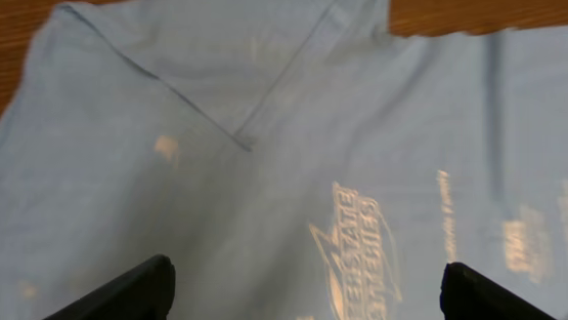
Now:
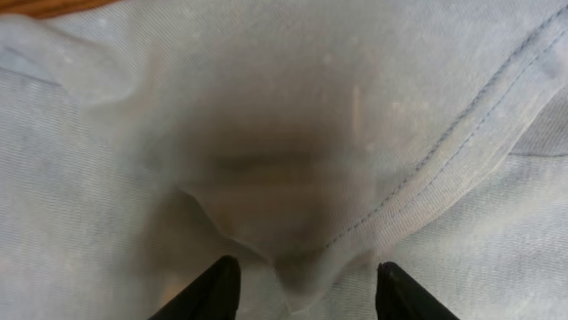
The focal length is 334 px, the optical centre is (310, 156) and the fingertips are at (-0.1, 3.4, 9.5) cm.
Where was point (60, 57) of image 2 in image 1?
[107, 23]
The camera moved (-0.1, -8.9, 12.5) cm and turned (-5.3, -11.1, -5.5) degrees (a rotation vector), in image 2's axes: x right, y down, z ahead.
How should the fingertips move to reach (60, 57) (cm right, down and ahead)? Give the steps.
Same point in image 1: (107, 23)
Lens distortion: small
Corrected for the turn = (107, 23) rotated by (5.3, 11.1, 5.5) degrees = (195, -16)
Parallax in x = 195 − 60 = 135 px
Pixels from centre = 195 − 310 = -115 px
Depth = (focal length × move right − pixels from centre × move ahead) / parallax = (334 × (-0.1) − (-115) × 12.5) / 135 = (-33.4 − (-1437.5)) / 135 = 1404.1 / 135 = 10.4 cm
Right of the camera = (x − centre x) × depth / focal length = (60 − 310) × 10.4 / 334 = -7.8 cm
Down from the camera = (y − centre y) × depth / focal length = (57 − 156) × 10.4 / 334 = -3.1 cm
From the fingertips = (right, down, depth) − fingertips = (-7.8, -3.1, 10.4) − (-0.1, 3.4, 9.5) = (-7.7, -6.5, 0.9) cm
Would closing now pinch that exact spot? no
